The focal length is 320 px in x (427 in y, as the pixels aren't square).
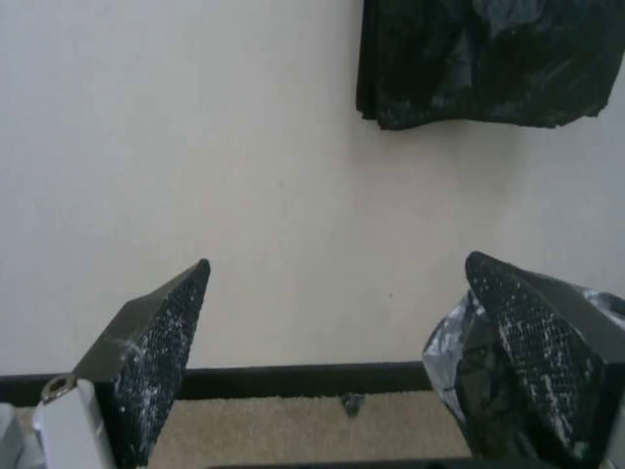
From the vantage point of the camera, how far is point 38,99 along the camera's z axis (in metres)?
0.41

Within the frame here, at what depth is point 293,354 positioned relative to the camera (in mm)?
611

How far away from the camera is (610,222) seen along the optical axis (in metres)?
0.54

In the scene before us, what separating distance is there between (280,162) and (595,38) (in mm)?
390

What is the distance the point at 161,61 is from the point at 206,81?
0.06 metres

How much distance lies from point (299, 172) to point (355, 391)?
1.181ft

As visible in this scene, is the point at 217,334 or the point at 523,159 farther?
the point at 217,334

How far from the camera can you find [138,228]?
48.7cm

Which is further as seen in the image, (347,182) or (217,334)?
(217,334)

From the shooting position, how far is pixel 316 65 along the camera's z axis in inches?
16.41

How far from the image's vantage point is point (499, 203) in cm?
52.3

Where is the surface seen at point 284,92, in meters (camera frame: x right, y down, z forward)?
(-0.037, -0.147, 0.426)

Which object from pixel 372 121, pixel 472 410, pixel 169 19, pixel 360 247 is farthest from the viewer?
pixel 360 247

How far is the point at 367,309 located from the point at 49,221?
526mm

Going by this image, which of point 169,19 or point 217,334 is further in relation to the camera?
point 217,334

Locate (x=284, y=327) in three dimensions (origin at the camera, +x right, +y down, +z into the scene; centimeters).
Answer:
(-5.0, 12.3, 58.7)

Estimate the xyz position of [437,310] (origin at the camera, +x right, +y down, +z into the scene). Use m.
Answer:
(0.237, 0.101, 0.593)

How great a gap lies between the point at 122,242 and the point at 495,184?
59.9cm

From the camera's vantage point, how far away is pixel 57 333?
0.56m

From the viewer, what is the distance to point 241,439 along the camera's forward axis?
565 mm

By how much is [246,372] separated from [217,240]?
0.723 feet

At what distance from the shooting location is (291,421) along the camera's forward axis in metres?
0.59

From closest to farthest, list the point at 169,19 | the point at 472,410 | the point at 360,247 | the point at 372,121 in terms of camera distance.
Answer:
1. the point at 472,410
2. the point at 169,19
3. the point at 372,121
4. the point at 360,247
